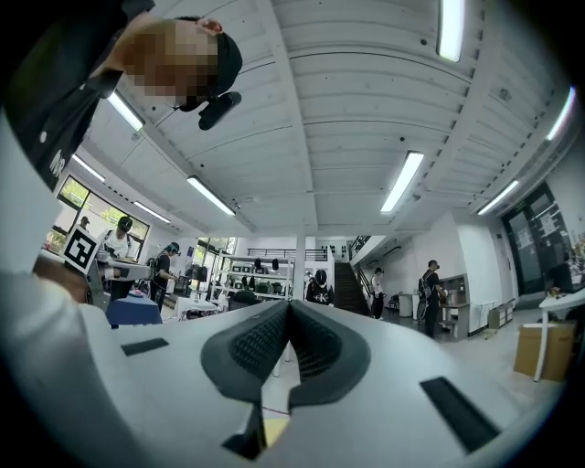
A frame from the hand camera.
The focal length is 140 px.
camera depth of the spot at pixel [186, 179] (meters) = 2.286
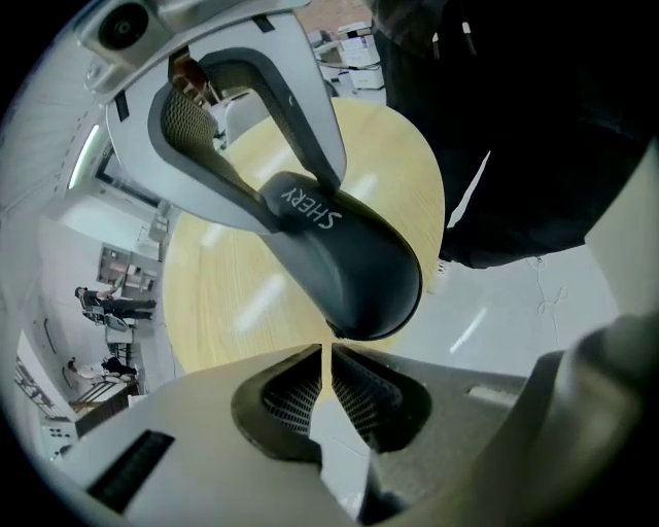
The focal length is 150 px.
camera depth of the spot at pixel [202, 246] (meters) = 0.230
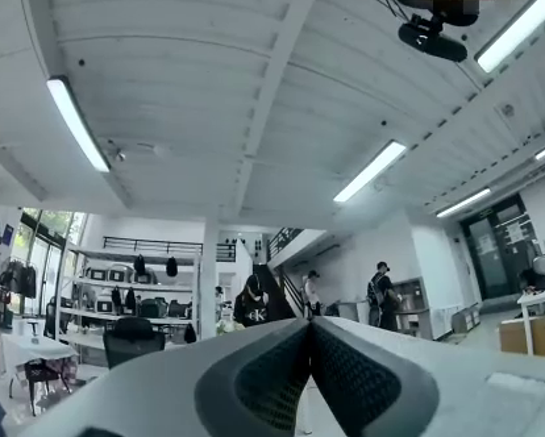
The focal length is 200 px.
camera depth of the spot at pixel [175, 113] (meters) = 1.857
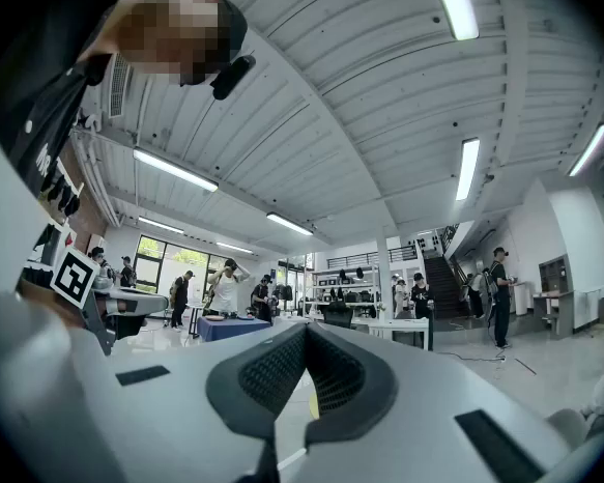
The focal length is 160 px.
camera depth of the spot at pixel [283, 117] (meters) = 1.476
